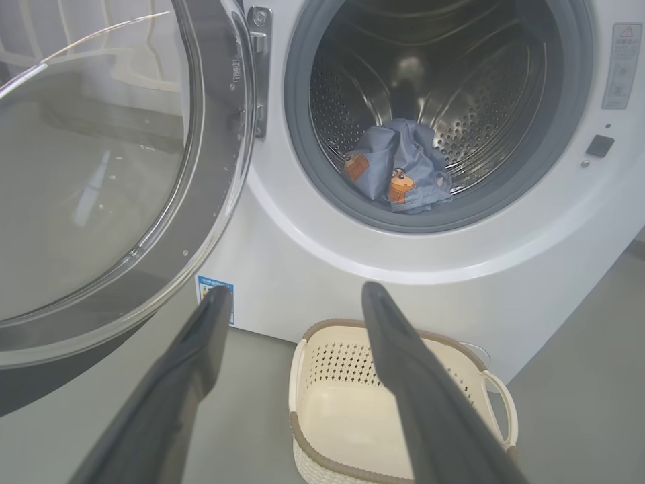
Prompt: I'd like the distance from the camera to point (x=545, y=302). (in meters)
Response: 0.468 meters

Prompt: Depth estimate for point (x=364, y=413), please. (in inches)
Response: 21.7 inches

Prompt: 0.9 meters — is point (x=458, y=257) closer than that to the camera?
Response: yes

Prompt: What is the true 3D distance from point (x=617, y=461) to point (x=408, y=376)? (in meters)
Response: 0.739 meters

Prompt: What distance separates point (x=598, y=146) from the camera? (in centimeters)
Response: 36.1 centimeters

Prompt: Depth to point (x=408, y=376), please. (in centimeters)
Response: 7.1 centimeters

